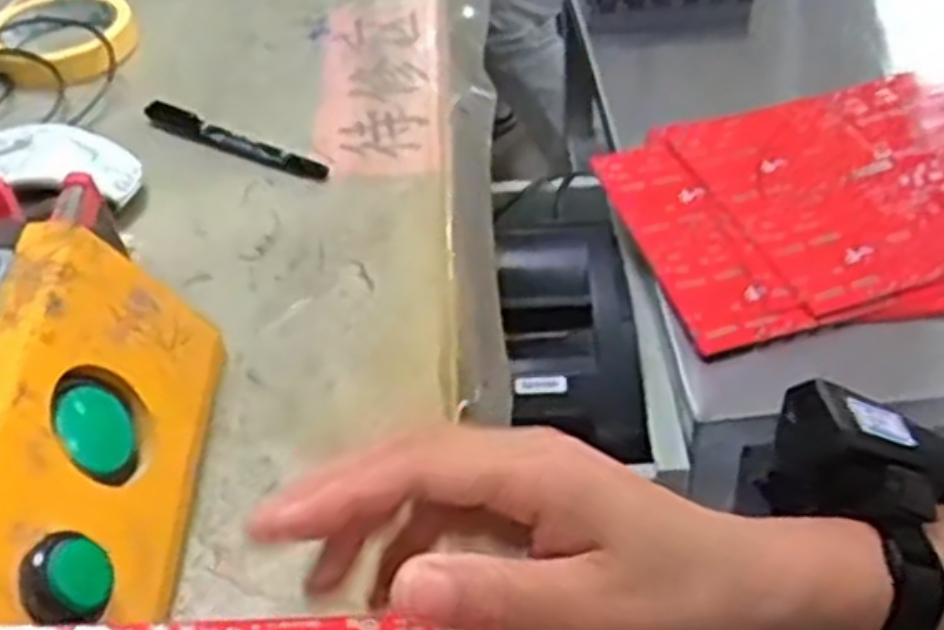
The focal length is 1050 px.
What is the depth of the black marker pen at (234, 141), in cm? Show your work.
Opposite edges: (143, 109), (327, 179)
Physical size across the view ~ 11.8 cm
Apparent size = sqrt((327 - 143)**2 + (179 - 109)**2) = 197 px
Distance from the camera = focal length * physical size / apparent size = 1050 * 11.8 / 197 = 62.9 cm
